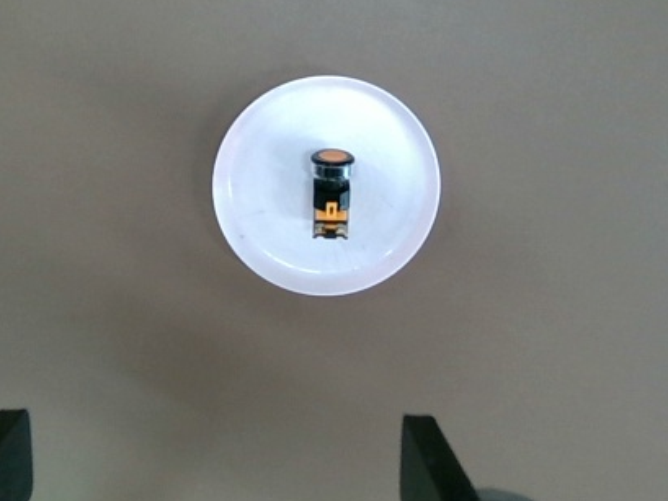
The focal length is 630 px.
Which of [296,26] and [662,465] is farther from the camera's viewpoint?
[662,465]

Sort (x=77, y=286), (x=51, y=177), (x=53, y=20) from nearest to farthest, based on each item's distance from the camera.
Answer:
1. (x=53, y=20)
2. (x=51, y=177)
3. (x=77, y=286)

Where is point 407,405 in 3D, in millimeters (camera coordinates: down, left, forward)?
(142, -66, 607)

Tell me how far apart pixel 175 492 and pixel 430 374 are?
0.28 metres

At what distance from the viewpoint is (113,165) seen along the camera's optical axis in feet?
1.71

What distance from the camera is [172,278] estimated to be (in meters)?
0.56

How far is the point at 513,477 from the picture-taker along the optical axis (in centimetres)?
63.6

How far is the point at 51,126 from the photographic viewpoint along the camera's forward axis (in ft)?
1.66

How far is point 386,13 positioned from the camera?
0.49 metres

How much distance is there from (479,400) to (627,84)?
0.30 m

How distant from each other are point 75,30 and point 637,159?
1.547 ft

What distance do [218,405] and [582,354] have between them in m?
0.33

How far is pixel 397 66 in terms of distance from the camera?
19.90 inches

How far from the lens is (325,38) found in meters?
0.49

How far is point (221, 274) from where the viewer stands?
558 millimetres

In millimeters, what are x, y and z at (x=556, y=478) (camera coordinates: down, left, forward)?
(214, -207, 638)

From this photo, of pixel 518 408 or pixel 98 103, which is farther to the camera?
pixel 518 408

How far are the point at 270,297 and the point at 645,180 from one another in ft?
1.08

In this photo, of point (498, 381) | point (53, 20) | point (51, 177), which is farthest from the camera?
point (498, 381)

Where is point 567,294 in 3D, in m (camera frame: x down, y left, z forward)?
(0.037, -0.201, 0.577)

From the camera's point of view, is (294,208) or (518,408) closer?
(294,208)

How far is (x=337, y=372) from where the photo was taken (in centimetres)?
59.4

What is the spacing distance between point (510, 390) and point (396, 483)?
0.14m
